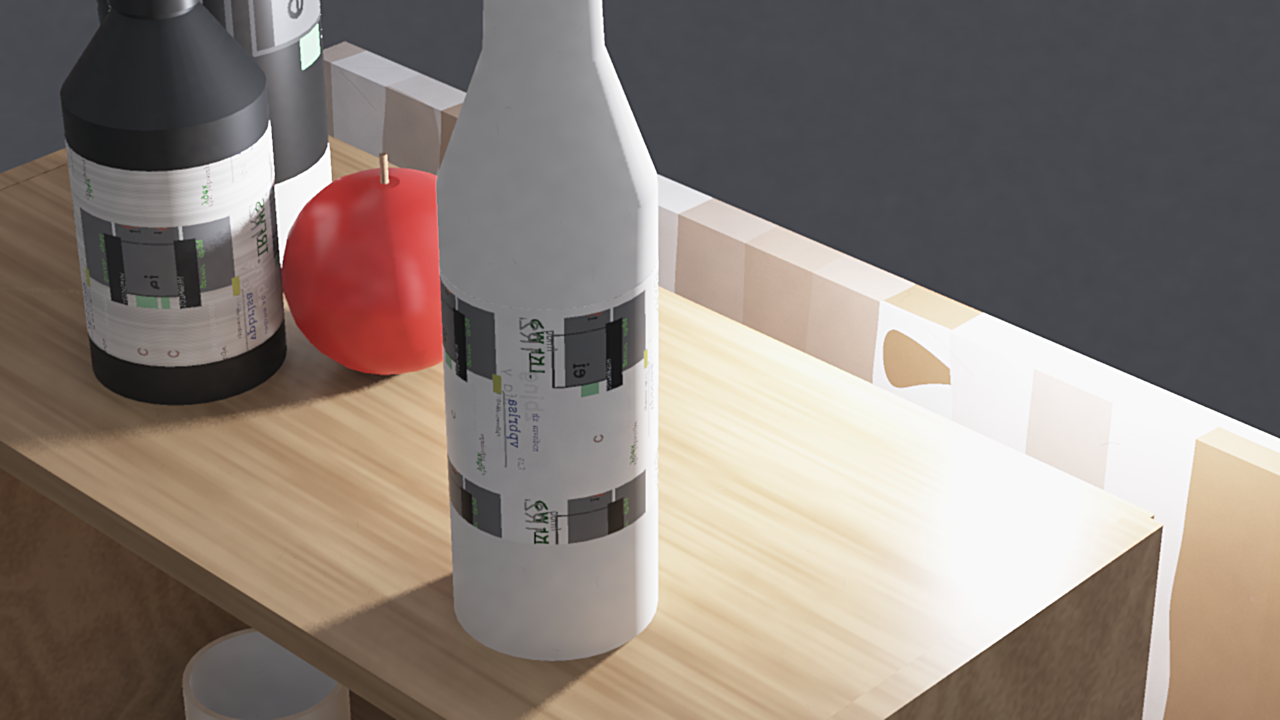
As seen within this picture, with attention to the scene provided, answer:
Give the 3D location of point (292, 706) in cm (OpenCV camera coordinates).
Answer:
(-15.0, 15.0, 121.1)

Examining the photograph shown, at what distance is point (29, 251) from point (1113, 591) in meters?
0.41

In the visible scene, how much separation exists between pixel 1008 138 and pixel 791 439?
2915 millimetres

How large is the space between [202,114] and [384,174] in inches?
2.66

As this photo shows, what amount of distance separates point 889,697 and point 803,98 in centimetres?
313.0

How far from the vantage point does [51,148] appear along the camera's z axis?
3.75m

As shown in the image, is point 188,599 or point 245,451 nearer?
point 245,451

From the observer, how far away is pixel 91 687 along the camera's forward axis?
46.78 inches

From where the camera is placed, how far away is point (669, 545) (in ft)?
2.80

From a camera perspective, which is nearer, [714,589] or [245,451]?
[714,589]

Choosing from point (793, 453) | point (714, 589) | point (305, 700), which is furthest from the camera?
point (305, 700)

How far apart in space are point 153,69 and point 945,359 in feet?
1.11

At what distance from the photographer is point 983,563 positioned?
2.768ft

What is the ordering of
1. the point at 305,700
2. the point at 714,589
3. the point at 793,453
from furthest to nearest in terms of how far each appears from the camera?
the point at 305,700 > the point at 793,453 > the point at 714,589

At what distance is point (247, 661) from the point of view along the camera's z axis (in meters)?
1.20

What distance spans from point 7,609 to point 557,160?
0.49 metres

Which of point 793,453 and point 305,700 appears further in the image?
point 305,700

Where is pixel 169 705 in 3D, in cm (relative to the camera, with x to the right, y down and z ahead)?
(-20.6, 15.1, 122.7)

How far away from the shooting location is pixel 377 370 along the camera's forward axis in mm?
924

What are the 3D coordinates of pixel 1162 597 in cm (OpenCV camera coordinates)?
(19.1, 8.7, 102.8)

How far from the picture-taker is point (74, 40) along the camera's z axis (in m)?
4.06

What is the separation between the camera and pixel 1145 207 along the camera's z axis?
11.786 ft

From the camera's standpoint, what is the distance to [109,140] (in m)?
0.88
